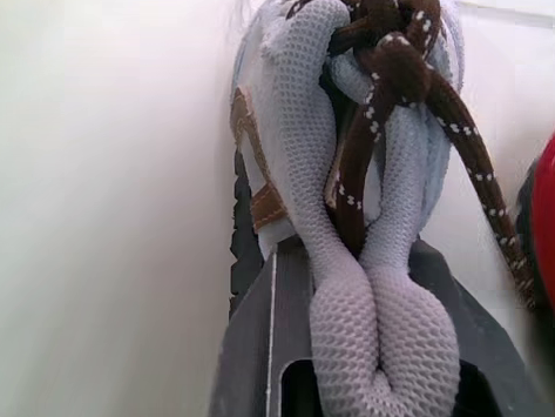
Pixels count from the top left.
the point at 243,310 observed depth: 2.6 inches
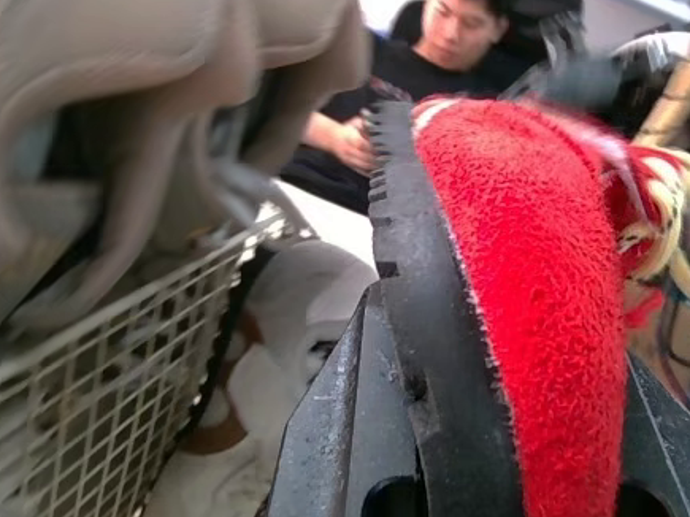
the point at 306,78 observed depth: 8.3 inches
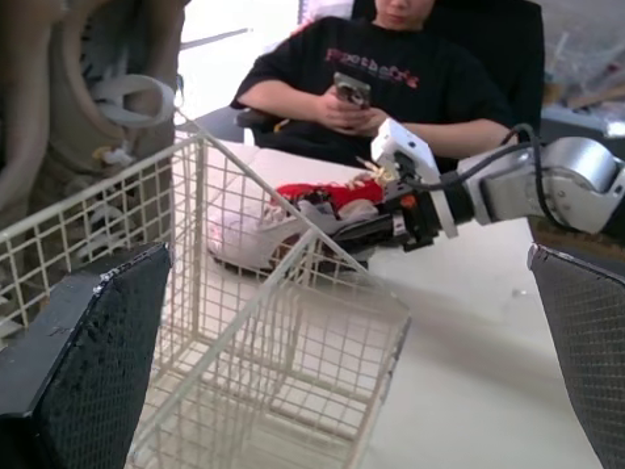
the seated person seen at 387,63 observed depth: 47.6 inches
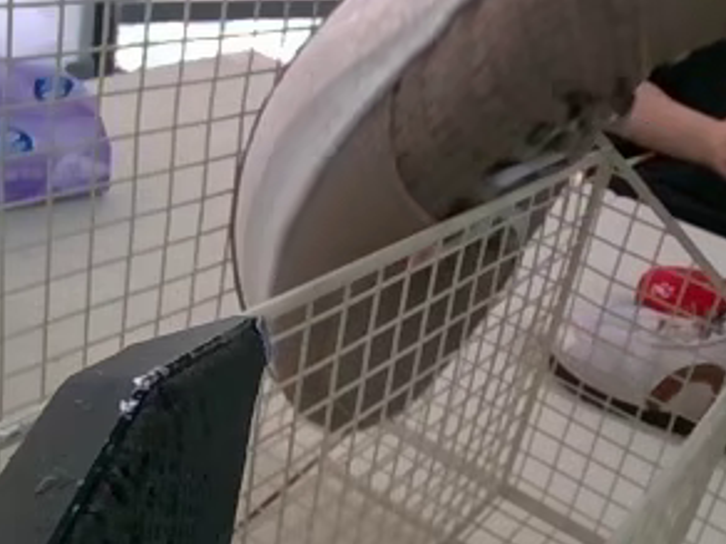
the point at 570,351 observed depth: 20.6 inches
